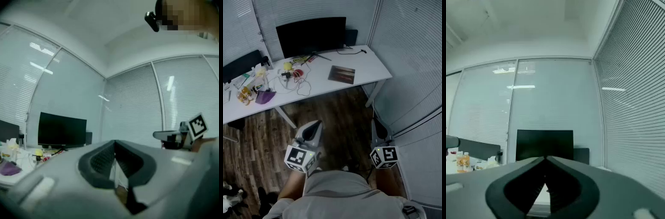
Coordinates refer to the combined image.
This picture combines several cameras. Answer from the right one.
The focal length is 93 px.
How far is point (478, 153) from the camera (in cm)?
104.2
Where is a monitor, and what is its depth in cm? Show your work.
Location: (545, 144)
Opposite edges: (516, 144), (573, 144)
Span in the image = 573 - 516 = 57 px
True span ≈ 58.9 cm
Depth = focal length · true span / span in the image = 93 · 58.9 / 57 = 96.1 cm
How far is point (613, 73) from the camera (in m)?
0.85
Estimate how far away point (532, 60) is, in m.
1.34
